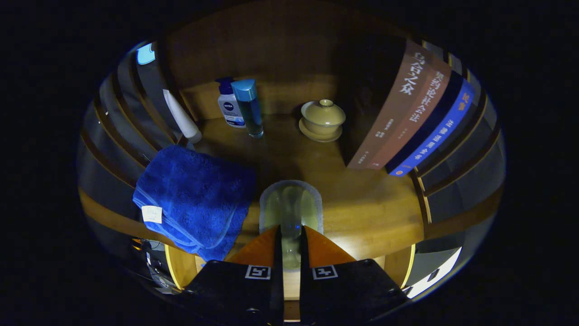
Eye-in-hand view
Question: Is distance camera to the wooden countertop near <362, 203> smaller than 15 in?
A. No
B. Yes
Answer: B

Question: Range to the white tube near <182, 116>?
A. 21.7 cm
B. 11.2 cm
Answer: A

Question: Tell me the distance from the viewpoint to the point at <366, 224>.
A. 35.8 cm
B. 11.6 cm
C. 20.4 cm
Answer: C

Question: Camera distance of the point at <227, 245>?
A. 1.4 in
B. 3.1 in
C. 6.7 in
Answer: C

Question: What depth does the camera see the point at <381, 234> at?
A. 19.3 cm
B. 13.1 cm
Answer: A

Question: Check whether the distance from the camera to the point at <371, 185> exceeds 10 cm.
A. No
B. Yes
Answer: B

